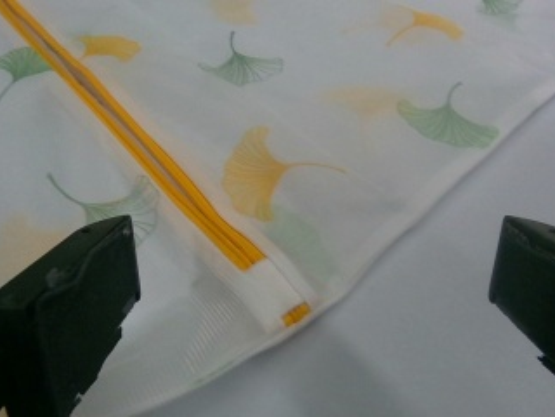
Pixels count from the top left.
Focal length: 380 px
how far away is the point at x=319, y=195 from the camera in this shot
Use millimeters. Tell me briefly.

The z-distance from the camera to the point at x=319, y=195 is 192 millimeters.

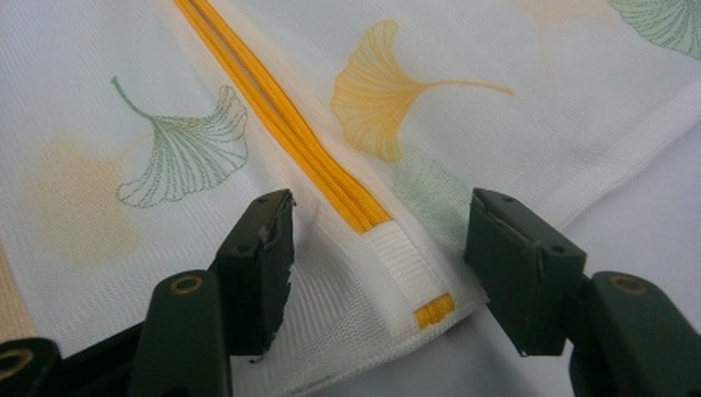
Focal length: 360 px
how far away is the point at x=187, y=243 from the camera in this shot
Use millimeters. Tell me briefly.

The z-distance from the camera to the point at x=187, y=243 is 94 millimeters.

